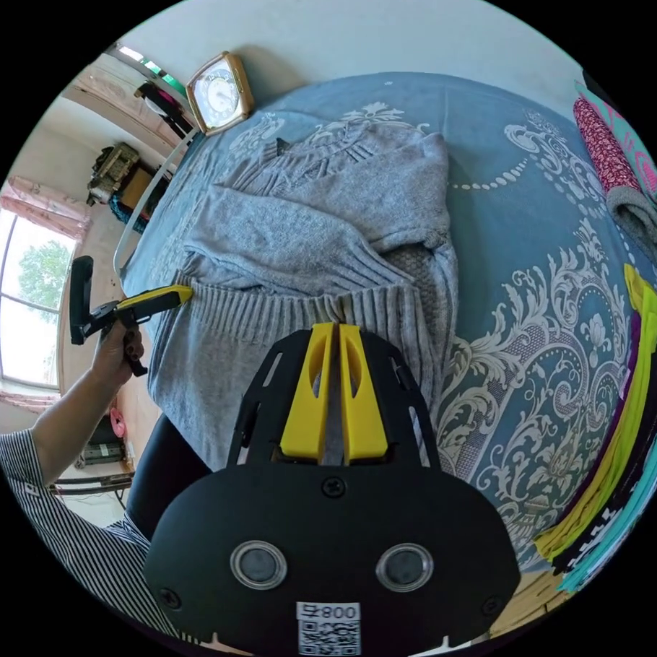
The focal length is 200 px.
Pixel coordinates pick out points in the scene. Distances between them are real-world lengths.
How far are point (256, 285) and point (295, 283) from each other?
0.325 ft

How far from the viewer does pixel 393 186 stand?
0.225 meters

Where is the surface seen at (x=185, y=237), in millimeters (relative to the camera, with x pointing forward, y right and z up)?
(497, -442, 278)

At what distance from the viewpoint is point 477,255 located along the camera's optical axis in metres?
0.198

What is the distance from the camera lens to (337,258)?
238mm

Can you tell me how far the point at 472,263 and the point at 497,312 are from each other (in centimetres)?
6.6

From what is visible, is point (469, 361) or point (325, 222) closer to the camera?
point (469, 361)

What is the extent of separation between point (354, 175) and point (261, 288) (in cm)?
23.2

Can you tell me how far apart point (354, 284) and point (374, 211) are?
0.105 meters

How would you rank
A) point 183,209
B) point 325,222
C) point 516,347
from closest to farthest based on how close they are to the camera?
1. point 516,347
2. point 325,222
3. point 183,209

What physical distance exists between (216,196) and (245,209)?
0.567 feet

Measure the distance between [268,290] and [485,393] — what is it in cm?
31.6

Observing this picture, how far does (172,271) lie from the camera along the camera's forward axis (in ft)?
1.593

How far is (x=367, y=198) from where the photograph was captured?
243 mm

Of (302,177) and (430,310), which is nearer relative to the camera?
(430,310)

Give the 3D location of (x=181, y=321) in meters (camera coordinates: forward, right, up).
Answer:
(0.341, -0.292, 0.015)

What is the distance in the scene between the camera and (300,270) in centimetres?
25.7

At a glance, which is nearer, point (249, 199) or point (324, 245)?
point (324, 245)

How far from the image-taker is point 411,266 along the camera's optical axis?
8.36 inches

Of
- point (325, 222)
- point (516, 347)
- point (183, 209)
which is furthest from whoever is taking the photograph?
point (183, 209)

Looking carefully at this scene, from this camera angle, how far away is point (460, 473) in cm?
16.0

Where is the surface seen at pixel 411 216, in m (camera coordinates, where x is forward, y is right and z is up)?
(0.205, 0.096, 0.133)

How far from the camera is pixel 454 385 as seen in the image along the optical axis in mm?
189
